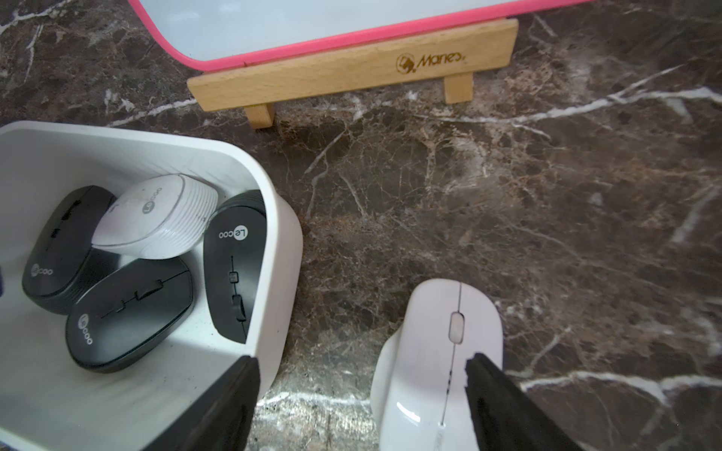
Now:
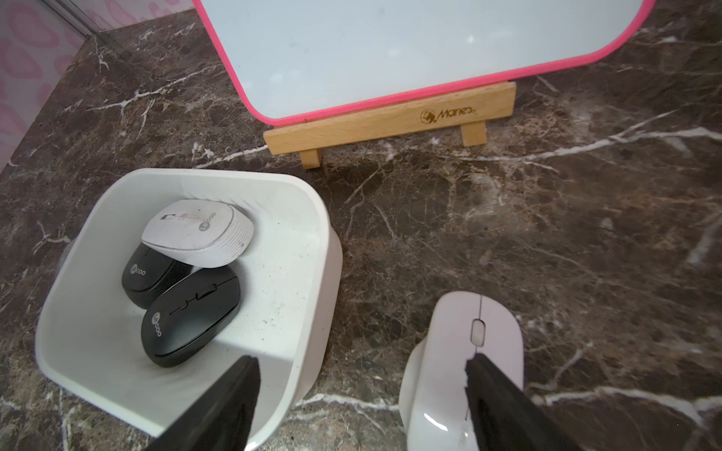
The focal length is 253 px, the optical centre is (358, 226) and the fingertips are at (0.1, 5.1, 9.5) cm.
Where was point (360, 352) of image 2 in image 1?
[327, 346]
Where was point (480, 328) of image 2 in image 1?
[459, 322]
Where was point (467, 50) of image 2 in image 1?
out of view
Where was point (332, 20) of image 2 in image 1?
out of view
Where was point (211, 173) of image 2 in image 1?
[119, 134]
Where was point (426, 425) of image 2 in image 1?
[401, 419]
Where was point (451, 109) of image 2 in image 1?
[434, 54]
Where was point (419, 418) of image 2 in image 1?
[393, 412]
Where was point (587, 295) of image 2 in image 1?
[569, 278]
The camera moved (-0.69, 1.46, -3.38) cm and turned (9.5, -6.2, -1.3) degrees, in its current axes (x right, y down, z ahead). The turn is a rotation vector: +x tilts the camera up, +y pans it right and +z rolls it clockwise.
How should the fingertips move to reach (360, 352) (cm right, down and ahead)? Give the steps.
Match in image 1: (327, 346)
Lens distortion: small
Corrected for the turn = (327, 346) rotated by (-9.5, 6.2, 1.3) degrees = (349, 400)
Shift in y = 400 - 352 = 48 px
Pixels from centre = 400 - 226 = 174 px
Depth = (focal length · move down - pixels from centre · move ahead) / shift = (253 · 1.46 - 174 · (-3.38)) / 48 = (369.38 - (-588.12)) / 48 = 957.5 / 48 = 19.9 cm
Right of the camera ≈ 0.2 cm
Down from the camera ≈ 9.3 cm
Offset = (right, down, depth) - fingertips = (0.2, 9.3, 19.9) - (0.1, 5.1, 9.5) = (0.1, 4.2, 10.4) cm
Between the fingers? no
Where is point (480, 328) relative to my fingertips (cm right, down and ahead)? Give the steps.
Match in image 1: (459, 322)
Lens distortion: small
Corrected for the turn = (459, 322) rotated by (-9.5, 6.2, 1.3) degrees = (500, 384)
Shift in y = 384 - 328 = 56 px
Pixels from centre = 384 - 226 = 158 px
Depth = (focal length · move down - pixels from centre · move ahead) / shift = (253 · 1.46 - 158 · (-3.38)) / 56 = (369.38 - (-534.04)) / 56 = 903.42 / 56 = 16.1 cm
Right of the camera ≈ 7.8 cm
Down from the camera ≈ 6.1 cm
Offset = (right, down, depth) - fingertips = (7.8, 6.1, 16.1) - (0.1, 5.1, 9.5) = (7.7, 1.0, 6.6) cm
Between the fingers? no
